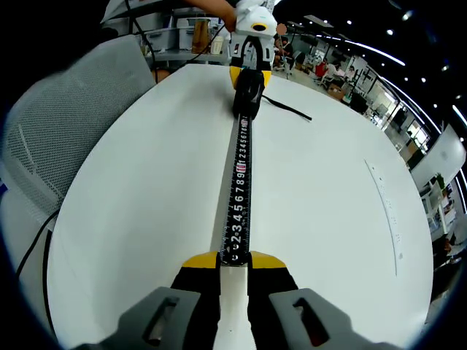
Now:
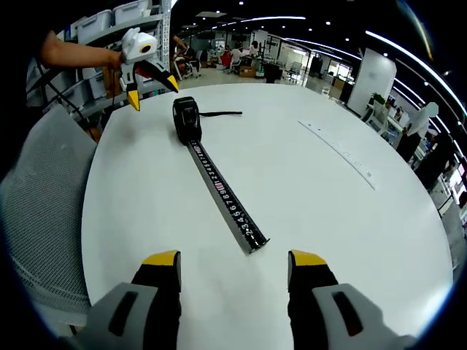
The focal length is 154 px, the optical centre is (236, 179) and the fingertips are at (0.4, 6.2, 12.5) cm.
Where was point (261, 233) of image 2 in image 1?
[247, 250]
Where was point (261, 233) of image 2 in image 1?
[247, 250]
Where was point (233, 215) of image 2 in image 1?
[231, 207]
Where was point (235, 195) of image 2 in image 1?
[250, 186]
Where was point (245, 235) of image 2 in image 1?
[227, 240]
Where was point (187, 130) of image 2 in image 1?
[243, 101]
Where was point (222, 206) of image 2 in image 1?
[227, 189]
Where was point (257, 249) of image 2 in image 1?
[233, 265]
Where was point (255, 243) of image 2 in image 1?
[232, 257]
